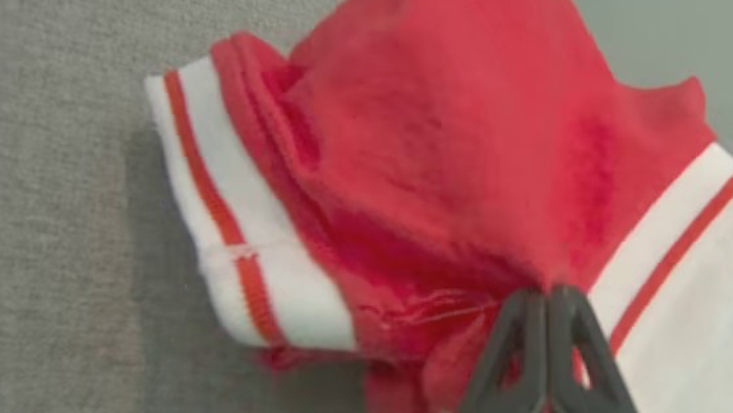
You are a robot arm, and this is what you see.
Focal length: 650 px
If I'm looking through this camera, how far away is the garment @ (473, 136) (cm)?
Maybe 11.3 cm.

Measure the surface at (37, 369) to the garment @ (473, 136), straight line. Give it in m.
approx 0.094 m

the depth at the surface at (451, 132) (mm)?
About 114 mm.

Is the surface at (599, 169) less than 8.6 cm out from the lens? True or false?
False.

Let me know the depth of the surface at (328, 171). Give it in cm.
That's 11.9 cm.

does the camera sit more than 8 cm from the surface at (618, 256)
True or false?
True.

